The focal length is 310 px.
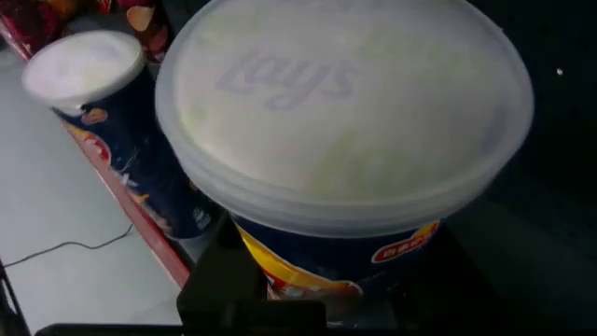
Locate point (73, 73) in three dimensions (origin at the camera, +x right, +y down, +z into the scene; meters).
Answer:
(-0.123, -0.052, 0.168)

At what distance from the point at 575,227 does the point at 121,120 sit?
0.41 metres

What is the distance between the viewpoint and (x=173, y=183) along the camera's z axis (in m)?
0.24

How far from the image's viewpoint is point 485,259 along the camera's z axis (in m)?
0.32

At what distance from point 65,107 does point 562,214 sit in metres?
0.42

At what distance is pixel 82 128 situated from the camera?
17.7 cm

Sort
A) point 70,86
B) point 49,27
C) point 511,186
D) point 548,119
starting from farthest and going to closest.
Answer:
1. point 49,27
2. point 511,186
3. point 548,119
4. point 70,86

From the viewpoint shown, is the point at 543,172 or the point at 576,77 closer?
the point at 576,77

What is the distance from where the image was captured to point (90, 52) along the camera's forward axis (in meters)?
0.18

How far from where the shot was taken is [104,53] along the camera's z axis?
17.5cm

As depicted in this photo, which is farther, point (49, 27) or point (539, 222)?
point (49, 27)

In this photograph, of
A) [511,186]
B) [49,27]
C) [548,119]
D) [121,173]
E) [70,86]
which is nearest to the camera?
[70,86]

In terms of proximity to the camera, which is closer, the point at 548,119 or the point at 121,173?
the point at 121,173

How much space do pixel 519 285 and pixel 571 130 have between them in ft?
0.51

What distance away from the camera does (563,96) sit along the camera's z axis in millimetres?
248

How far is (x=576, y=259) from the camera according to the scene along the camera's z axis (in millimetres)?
310

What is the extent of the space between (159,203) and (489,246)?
0.33 m

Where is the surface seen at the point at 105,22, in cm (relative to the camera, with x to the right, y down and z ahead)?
(-39.6, -30.4, 63.5)

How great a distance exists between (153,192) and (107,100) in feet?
0.29

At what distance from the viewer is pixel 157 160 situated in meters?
0.21

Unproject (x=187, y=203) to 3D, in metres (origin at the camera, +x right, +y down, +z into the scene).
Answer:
(-0.093, 0.030, 0.262)

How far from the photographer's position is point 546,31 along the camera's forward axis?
234 mm
